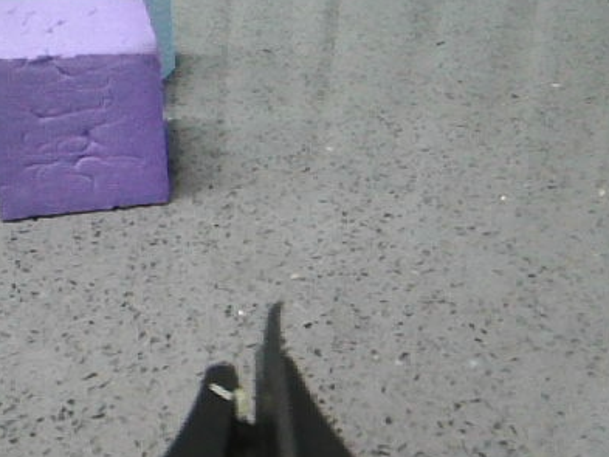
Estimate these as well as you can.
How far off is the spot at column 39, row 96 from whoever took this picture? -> 237 millimetres
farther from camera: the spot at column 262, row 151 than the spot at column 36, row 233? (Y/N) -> Y
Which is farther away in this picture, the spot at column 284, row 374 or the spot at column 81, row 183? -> the spot at column 81, row 183
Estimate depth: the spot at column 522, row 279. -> 244 millimetres
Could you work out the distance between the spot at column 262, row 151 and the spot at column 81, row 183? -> 80 millimetres
